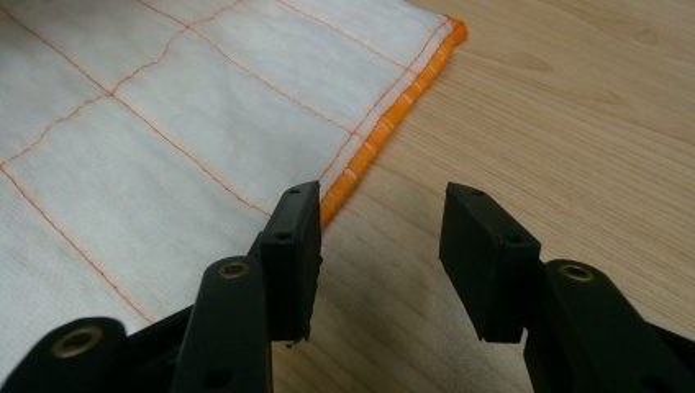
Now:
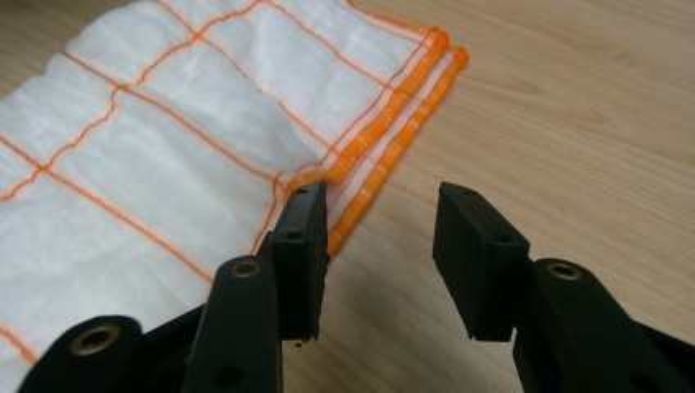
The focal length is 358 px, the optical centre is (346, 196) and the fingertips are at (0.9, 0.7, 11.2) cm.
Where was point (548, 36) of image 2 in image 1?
[561, 10]
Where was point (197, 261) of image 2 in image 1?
[176, 256]
